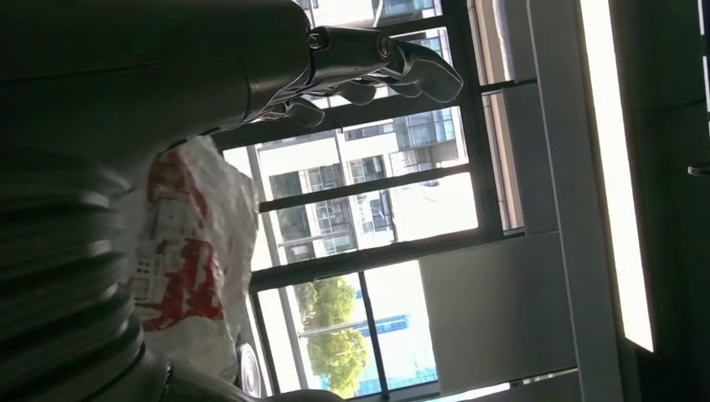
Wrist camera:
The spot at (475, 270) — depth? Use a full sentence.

The camera is separated from the spot at (475, 270) by 3.28 metres.

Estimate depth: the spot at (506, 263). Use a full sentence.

Looking through the camera, the spot at (506, 263) is about 3.28 metres away.

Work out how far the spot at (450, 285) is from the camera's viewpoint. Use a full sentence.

The spot at (450, 285) appears at a camera distance of 3.29 metres.

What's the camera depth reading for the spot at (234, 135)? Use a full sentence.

The spot at (234, 135) has a depth from the camera of 3.09 metres.

